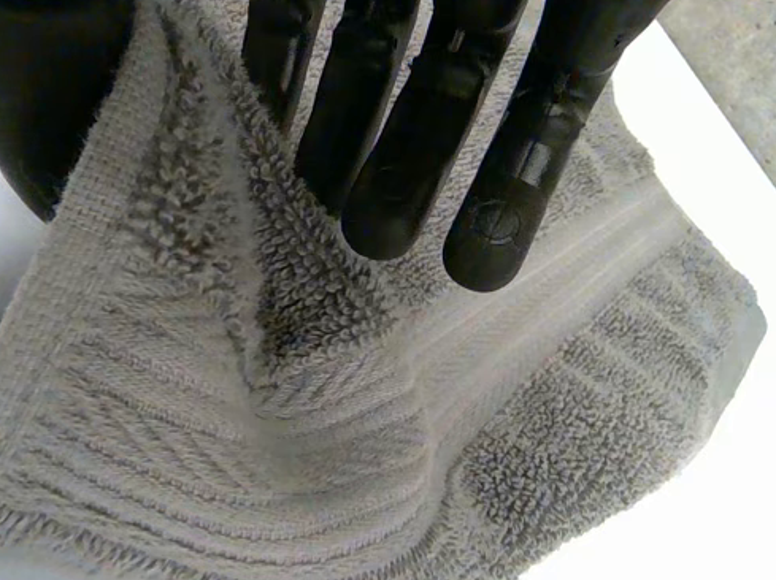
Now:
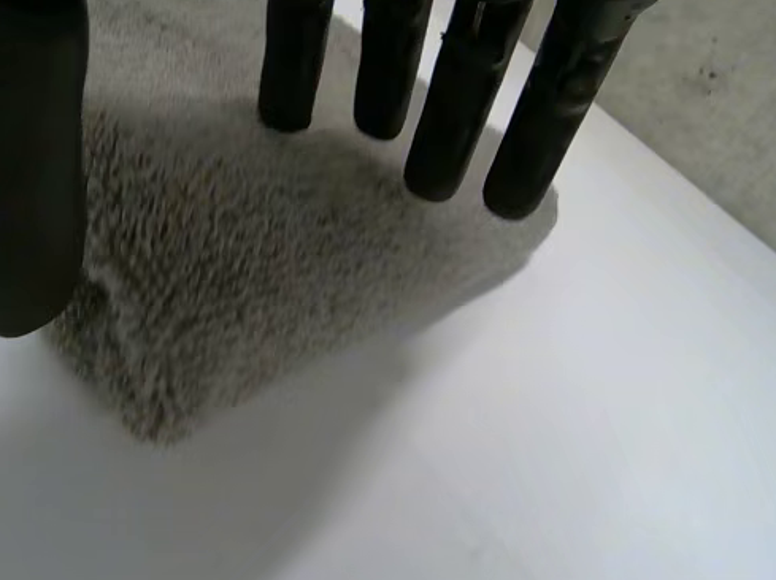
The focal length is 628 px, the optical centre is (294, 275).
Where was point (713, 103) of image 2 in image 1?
out of view
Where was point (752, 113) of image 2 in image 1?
out of view
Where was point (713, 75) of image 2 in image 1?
out of view
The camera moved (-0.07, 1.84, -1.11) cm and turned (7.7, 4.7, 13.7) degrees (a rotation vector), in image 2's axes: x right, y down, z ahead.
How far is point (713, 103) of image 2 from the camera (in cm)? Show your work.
In image 1: out of view, so can't triangulate
Depth ≈ 55.6 cm
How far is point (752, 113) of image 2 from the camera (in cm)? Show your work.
In image 1: out of view, so can't triangulate
Depth ≈ 54.0 cm
